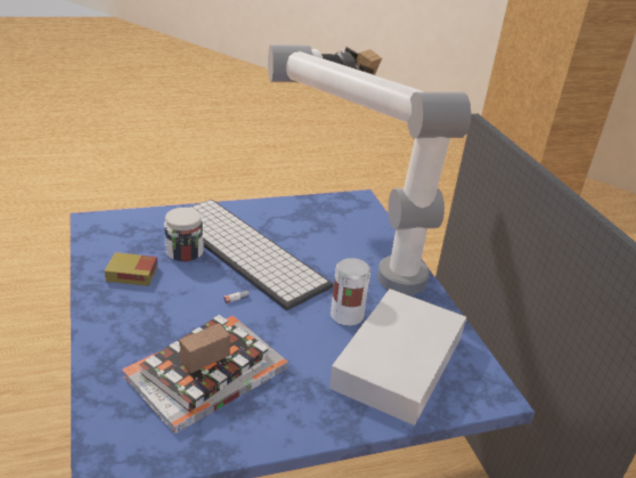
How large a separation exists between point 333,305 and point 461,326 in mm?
246

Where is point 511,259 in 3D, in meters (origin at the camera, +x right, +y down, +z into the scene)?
(0.478, 0.051, 1.647)

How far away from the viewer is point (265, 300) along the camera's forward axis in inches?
53.12

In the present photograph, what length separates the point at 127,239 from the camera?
1.495 metres

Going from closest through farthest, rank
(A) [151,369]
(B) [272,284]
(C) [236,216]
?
(A) [151,369] → (B) [272,284] → (C) [236,216]

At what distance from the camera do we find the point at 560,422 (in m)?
1.516

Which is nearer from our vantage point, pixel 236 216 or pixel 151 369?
pixel 151 369

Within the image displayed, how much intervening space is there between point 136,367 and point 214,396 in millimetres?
152

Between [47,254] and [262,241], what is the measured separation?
1.402m

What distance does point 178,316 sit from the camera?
1286 millimetres

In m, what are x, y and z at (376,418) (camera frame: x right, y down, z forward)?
(0.098, 0.300, 1.109)

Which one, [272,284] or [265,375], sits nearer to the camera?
[265,375]

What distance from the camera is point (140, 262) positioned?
54.17 inches

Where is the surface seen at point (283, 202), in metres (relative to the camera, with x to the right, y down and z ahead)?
(-0.088, -0.092, 1.689)

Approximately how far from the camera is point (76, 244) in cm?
146.1

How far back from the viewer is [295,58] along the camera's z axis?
146.9 centimetres

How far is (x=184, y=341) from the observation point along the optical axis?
1.103 m

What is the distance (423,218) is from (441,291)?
19.8 centimetres

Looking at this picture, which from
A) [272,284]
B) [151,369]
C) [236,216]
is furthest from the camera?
[236,216]

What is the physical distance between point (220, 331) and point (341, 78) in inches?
22.67

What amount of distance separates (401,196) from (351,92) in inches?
9.17

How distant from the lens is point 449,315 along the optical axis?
1269 mm
